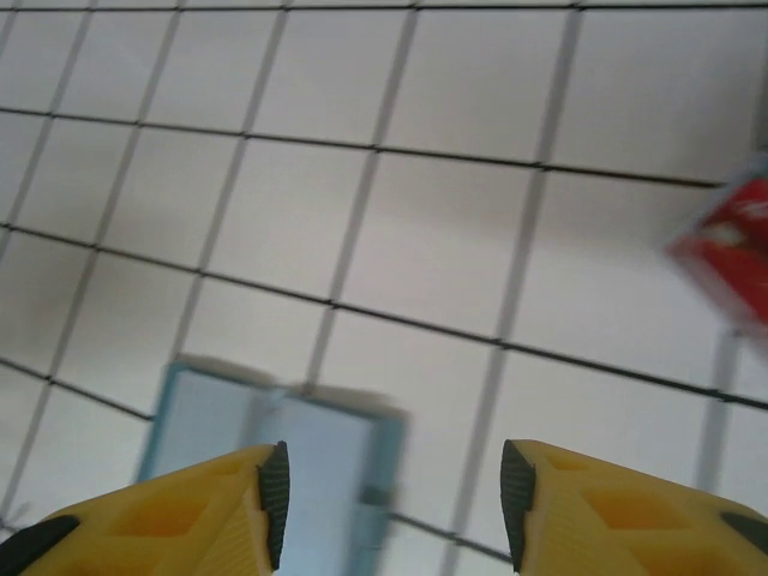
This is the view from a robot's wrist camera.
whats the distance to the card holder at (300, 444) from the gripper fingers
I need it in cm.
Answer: 17.6 cm
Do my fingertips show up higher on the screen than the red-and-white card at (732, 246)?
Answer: no
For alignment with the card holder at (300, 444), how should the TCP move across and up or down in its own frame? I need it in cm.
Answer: left 4.7 cm, down 11.5 cm
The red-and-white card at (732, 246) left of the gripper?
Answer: no
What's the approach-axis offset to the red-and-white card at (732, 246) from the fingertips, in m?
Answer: 0.120 m
